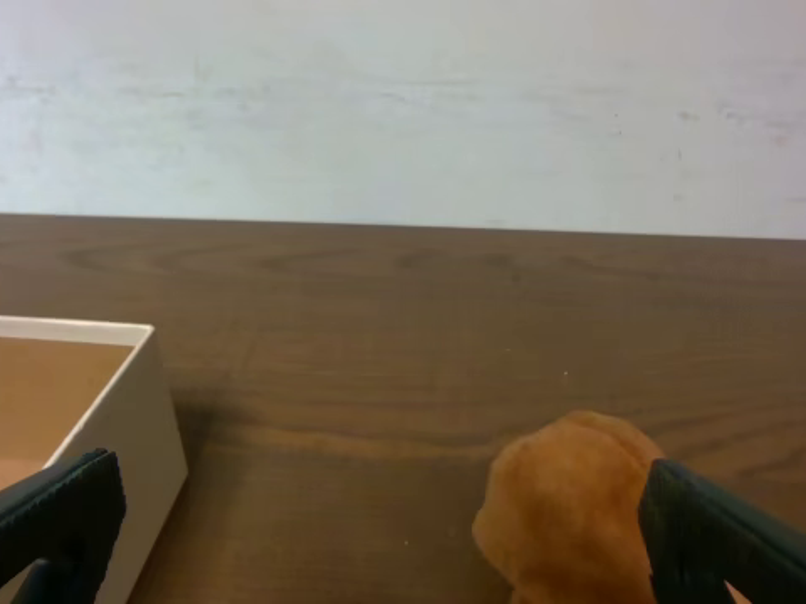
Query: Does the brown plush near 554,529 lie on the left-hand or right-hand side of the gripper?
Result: Right
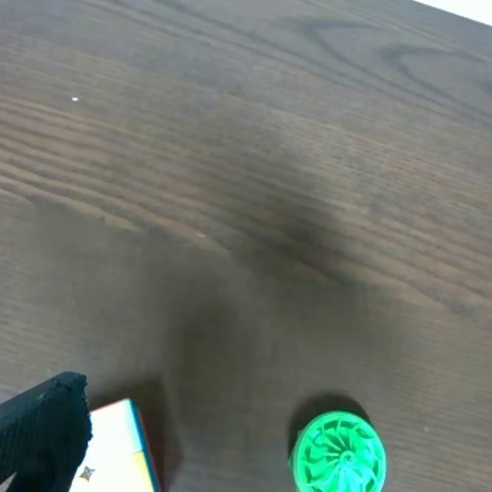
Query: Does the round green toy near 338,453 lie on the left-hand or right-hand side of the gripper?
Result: Right
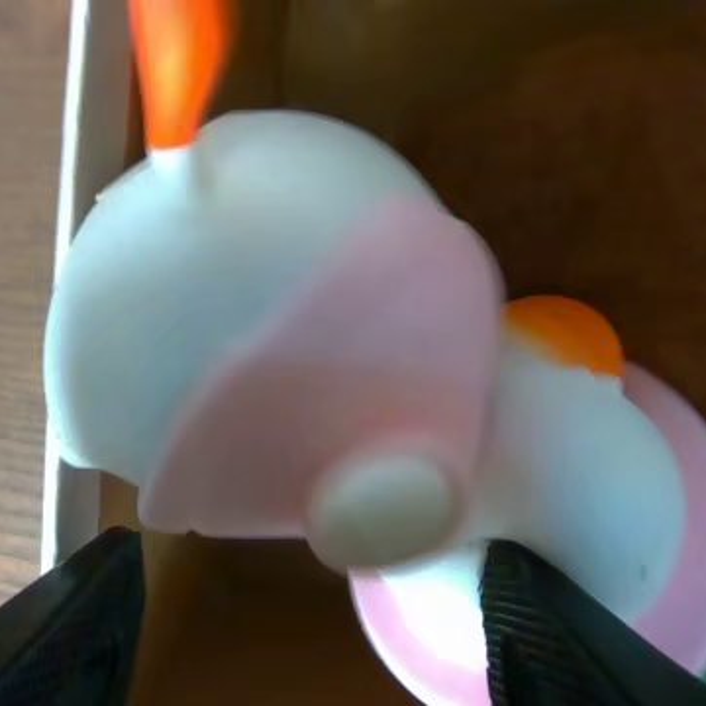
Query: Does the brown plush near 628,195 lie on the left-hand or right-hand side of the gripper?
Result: Right
